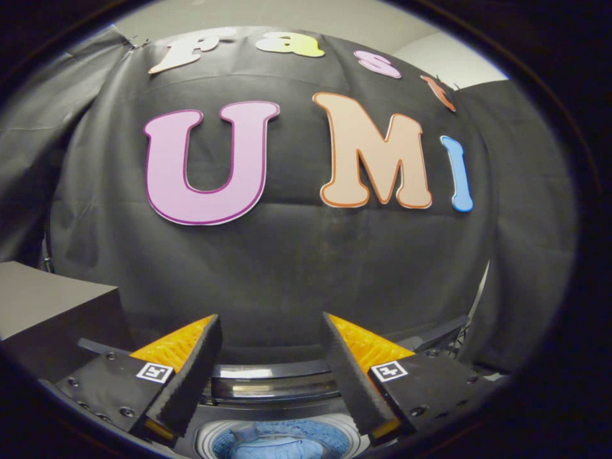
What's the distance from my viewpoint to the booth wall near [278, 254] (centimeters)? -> The camera is 38.8 cm from the booth wall near [278, 254].
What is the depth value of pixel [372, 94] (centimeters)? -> It's about 43.2 cm away.
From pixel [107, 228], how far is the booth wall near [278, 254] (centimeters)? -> ~38.6 cm
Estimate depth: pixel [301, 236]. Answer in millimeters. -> The depth is 395 mm.
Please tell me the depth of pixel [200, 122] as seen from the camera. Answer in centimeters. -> It's roughly 33.0 cm from the lens.
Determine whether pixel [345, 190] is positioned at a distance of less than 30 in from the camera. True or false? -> True.
